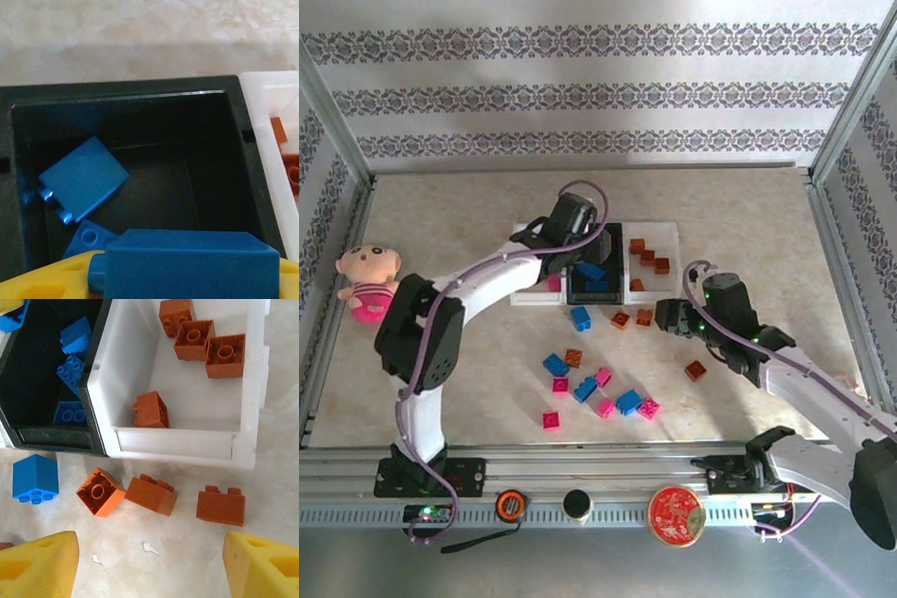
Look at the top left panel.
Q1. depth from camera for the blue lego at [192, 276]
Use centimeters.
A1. It's about 6 centimeters away.

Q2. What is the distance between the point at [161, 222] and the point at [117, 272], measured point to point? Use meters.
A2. Best guess: 0.15 meters.

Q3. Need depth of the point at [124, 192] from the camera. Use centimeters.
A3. I'd estimate 21 centimeters.

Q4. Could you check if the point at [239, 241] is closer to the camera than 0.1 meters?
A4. yes

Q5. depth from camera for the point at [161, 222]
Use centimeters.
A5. The camera is 21 centimeters from the point at [161, 222].

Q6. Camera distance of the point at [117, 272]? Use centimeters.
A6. That's 7 centimeters.

